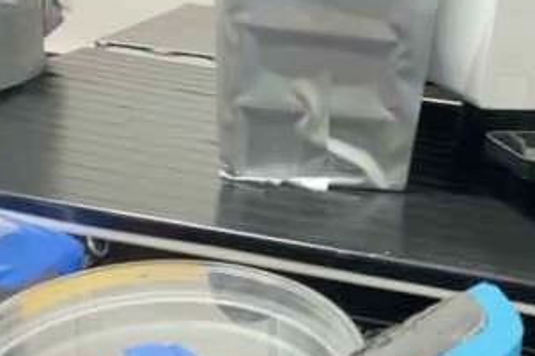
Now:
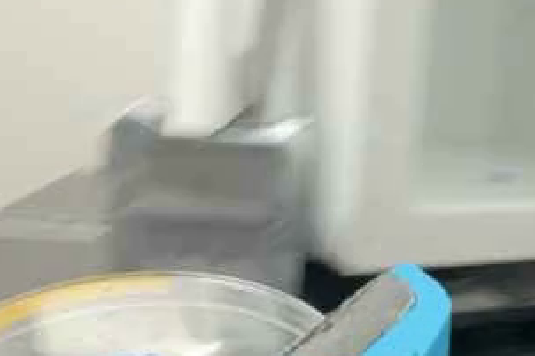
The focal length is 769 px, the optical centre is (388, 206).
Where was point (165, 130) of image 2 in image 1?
out of view
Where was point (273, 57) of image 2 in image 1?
out of view
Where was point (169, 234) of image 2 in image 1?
[284, 49]
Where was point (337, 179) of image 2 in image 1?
[473, 0]
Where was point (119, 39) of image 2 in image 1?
out of view
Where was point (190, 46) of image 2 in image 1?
out of view
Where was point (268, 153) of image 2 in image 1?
out of view
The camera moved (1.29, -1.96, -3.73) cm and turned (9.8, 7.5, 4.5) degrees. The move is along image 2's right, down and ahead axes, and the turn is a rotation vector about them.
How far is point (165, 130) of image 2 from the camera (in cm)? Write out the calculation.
In image 1: out of view, so can't triangulate
Depth by eye ≈ 36.2 cm
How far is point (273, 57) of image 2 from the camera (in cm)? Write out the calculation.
In image 1: out of view, so can't triangulate
Depth by eye ≈ 47.0 cm
